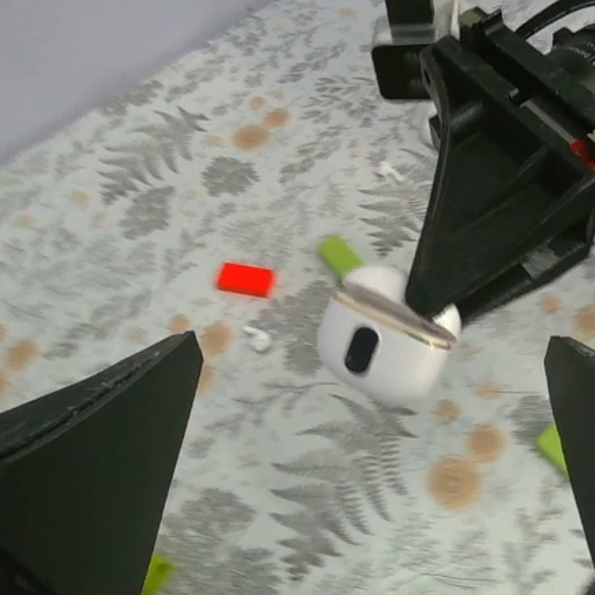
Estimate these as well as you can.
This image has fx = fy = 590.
Prompt: Along the gripper's pointing direction, how far is the fingertip plane from the lime-green block at x=337, y=252?
Response: About 11.5 in.

Prompt: How far does the hand need to go straight ahead to be even with the red rectangular block at x=243, y=279?
Response: 10.5 in more.

Prompt: Looking down from my wrist, is the red rectangular block at x=243, y=279 off to my left?
Response: Yes

Prompt: L/R offset to the lime-green block at x=337, y=252 from the tips?
Response: From here, 1.4 in to the left.

